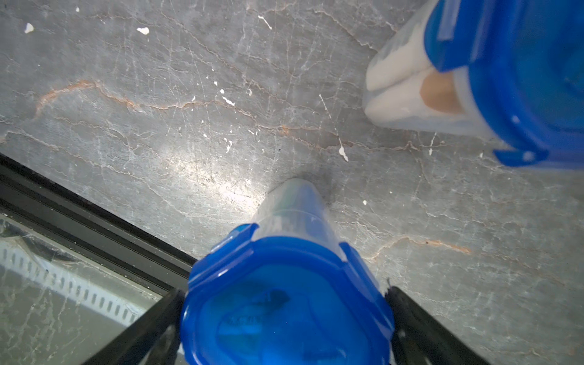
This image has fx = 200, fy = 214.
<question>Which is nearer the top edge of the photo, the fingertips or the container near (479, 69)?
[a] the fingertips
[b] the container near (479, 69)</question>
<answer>[b] the container near (479, 69)</answer>
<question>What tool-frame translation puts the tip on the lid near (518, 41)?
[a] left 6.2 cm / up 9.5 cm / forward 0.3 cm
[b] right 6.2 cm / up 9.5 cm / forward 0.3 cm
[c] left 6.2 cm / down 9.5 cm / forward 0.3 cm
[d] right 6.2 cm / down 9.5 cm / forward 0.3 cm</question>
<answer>[b] right 6.2 cm / up 9.5 cm / forward 0.3 cm</answer>
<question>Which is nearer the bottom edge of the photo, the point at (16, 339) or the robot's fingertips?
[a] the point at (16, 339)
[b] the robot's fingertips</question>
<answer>[a] the point at (16, 339)</answer>
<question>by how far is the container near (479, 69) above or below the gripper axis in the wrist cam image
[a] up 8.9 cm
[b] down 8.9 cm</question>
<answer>[a] up 8.9 cm</answer>
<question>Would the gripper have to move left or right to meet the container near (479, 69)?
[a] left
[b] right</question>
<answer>[b] right</answer>
